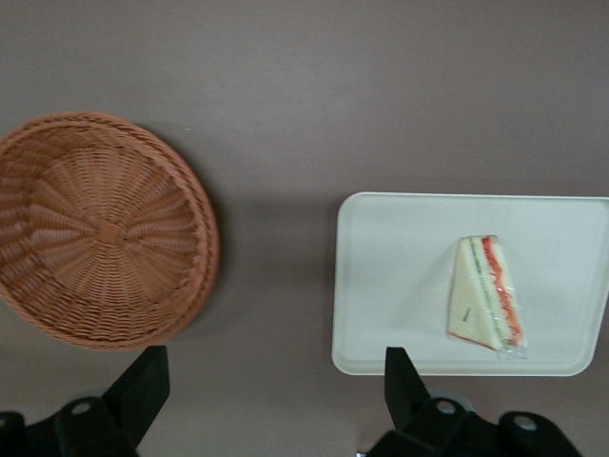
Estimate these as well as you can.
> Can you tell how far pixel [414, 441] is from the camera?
84 millimeters
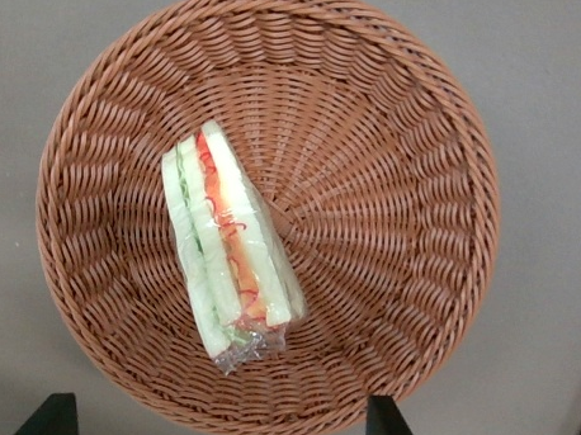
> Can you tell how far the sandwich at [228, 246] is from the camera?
262 millimeters
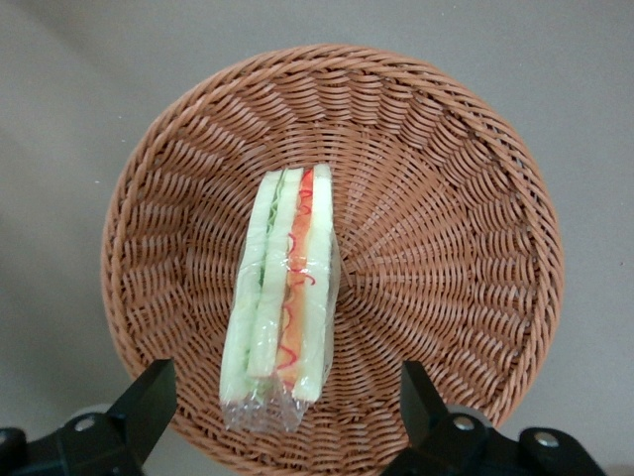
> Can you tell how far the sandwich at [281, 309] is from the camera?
193 millimeters
